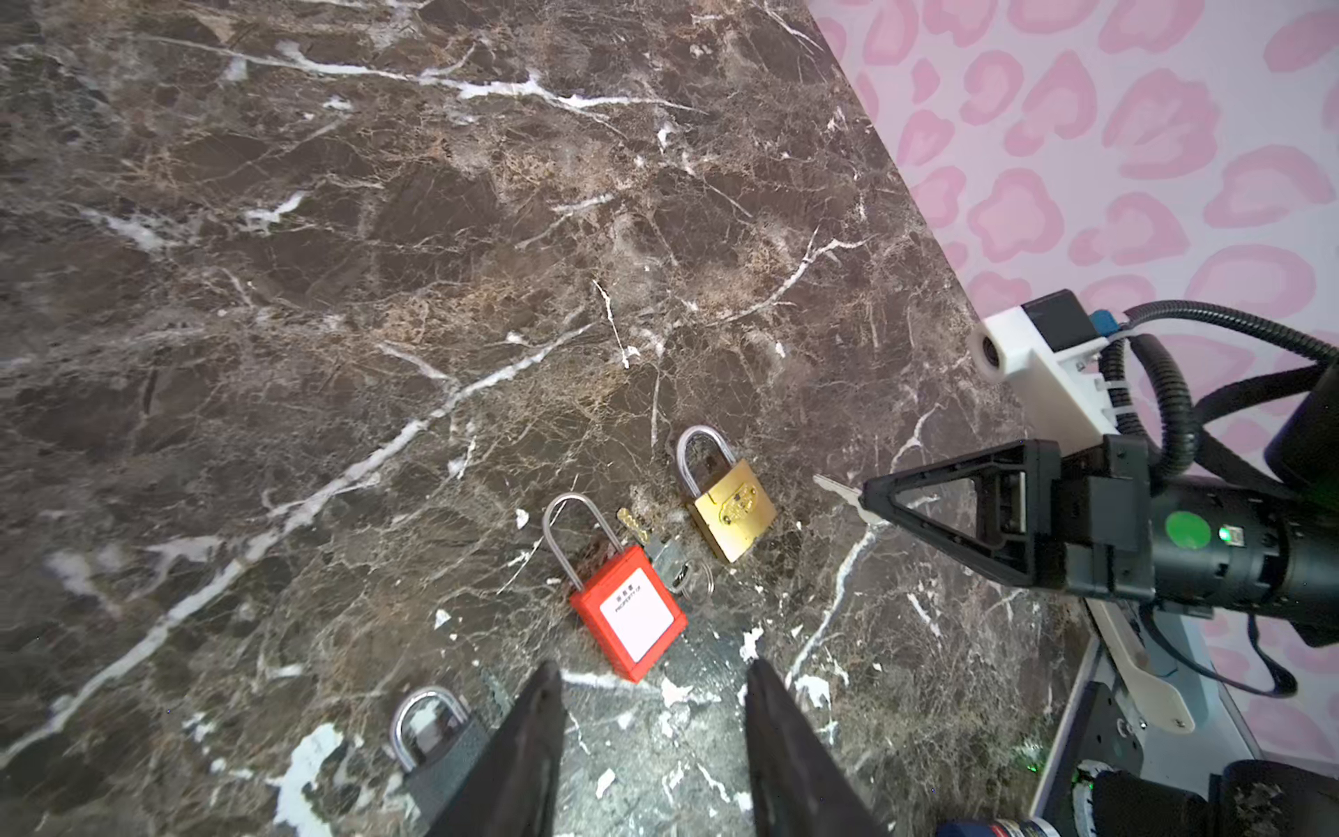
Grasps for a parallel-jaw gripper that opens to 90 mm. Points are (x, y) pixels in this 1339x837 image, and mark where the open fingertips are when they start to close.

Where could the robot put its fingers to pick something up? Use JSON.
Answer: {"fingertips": [[552, 621], [643, 535]]}

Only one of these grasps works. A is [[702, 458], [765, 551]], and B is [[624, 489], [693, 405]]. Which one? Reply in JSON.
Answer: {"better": "A", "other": "misses"}

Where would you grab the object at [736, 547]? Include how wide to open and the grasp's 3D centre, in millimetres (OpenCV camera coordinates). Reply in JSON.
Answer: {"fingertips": [[669, 493], [776, 536]], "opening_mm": 79, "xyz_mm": [45, 55, 282]}

